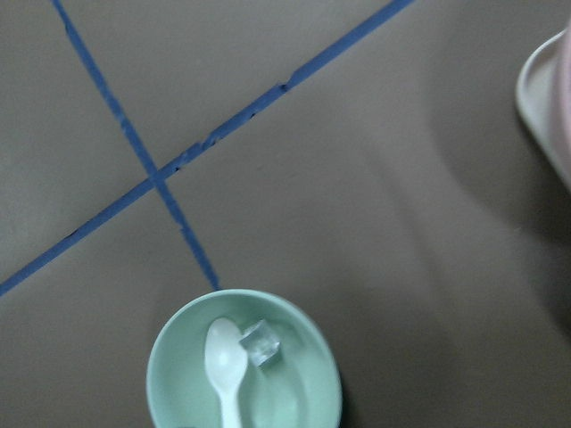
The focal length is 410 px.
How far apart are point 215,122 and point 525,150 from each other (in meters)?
0.225

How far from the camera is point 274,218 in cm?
31.9

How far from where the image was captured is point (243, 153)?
323 mm

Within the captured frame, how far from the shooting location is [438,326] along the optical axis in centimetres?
29.4

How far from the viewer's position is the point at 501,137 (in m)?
0.281

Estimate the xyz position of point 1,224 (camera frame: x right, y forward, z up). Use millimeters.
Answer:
(-261, 377, -11)

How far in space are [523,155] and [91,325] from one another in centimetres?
36.6

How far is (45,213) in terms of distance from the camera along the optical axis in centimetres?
36.5

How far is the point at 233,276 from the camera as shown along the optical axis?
1.076ft

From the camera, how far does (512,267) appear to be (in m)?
0.281

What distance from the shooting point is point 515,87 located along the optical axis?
27.8 centimetres

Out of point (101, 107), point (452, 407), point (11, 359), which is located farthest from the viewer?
point (11, 359)

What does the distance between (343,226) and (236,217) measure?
84 mm

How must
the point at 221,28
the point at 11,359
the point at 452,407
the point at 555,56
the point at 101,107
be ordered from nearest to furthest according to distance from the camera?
the point at 555,56
the point at 452,407
the point at 221,28
the point at 101,107
the point at 11,359

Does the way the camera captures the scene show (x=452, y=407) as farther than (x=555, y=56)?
Yes

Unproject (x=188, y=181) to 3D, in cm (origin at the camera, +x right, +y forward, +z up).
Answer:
(-7.9, 33.4, 2.5)

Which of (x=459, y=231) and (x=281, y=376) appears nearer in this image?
(x=459, y=231)

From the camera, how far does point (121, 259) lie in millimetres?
350

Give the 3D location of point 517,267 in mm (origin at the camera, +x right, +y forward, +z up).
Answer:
(157, 280, -38)

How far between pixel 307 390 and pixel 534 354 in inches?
6.24

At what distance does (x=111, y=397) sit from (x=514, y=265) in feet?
1.115

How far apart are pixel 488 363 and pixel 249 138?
0.237 m

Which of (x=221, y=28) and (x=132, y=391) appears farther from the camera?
(x=132, y=391)
